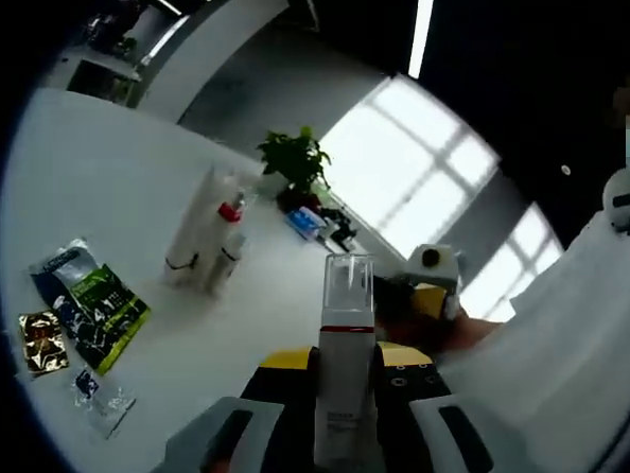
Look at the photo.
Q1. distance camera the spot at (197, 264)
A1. Around 12.0 inches

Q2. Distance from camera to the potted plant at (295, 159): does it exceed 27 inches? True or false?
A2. True

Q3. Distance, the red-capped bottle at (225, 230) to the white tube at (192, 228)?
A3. Around 2.1 inches

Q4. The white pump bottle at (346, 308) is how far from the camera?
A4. Around 4.3 inches

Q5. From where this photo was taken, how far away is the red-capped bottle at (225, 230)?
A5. Around 11.5 inches

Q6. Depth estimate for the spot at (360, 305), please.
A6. Around 4.2 inches

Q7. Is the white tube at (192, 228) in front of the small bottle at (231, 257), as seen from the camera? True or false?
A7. True

